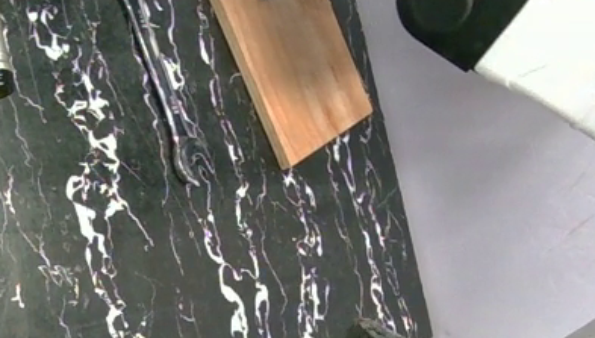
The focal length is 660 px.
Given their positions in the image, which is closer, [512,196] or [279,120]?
[279,120]

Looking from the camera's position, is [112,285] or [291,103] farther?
[291,103]

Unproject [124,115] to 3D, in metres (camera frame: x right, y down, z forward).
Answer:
(-0.143, -0.045, 0.536)

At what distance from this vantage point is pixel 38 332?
0.41m

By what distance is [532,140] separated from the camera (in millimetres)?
857

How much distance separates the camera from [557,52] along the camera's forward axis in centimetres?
40.4

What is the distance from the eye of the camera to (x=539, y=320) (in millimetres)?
852

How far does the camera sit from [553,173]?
2.772ft

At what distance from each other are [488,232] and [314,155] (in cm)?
26.7

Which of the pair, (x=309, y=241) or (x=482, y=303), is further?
(x=482, y=303)

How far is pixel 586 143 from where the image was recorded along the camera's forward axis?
82.6 centimetres

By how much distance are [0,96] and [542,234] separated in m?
0.67

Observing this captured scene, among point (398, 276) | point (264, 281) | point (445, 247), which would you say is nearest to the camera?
point (264, 281)

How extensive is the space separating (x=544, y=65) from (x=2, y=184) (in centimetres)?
34.0

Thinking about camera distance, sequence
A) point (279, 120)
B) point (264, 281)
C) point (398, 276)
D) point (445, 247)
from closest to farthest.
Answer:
point (264, 281)
point (279, 120)
point (398, 276)
point (445, 247)

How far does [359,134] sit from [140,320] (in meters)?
0.45

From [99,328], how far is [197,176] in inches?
7.12

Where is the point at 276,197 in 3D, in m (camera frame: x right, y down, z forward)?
(-0.023, 0.030, 0.682)

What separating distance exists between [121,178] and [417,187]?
20.06 inches

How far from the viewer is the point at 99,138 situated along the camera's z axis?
50.6 centimetres

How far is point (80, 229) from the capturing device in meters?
0.47

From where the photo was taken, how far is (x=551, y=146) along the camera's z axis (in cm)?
84.5

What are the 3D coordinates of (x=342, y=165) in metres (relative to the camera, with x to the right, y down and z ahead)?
(0.050, -0.002, 0.808)
